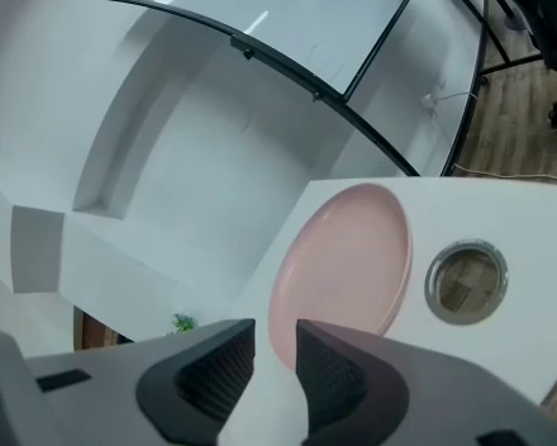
What depth would a depth sensor at the camera report for the surface at (x=129, y=153)?
A) 32.0 centimetres
B) 66.3 centimetres
C) 15.4 centimetres
B) 66.3 centimetres
I want to know how far the surface at (x=252, y=104) is from the camera.
A) 116.4 centimetres
B) 193.8 centimetres
C) 70.0 centimetres
D) 42.0 centimetres
C) 70.0 centimetres
What depth would a depth sensor at the camera report for the surface at (x=244, y=118)?
A) 138.4 centimetres
B) 270.0 centimetres
C) 70.9 centimetres
C) 70.9 centimetres
Would you say the surface at (x=151, y=155) lies more than 28 centimetres from where the camera is?
A) No
B) Yes
B) Yes
I'd like to know the distance between the surface at (x=129, y=153) and the surface at (x=252, y=104).
A) 120.3 centimetres
B) 55.0 centimetres
C) 263.1 centimetres
B) 55.0 centimetres
Tell me the distance from the camera to the surface at (x=186, y=197).
A) 73.9 centimetres
B) 34.4 centimetres
A) 73.9 centimetres
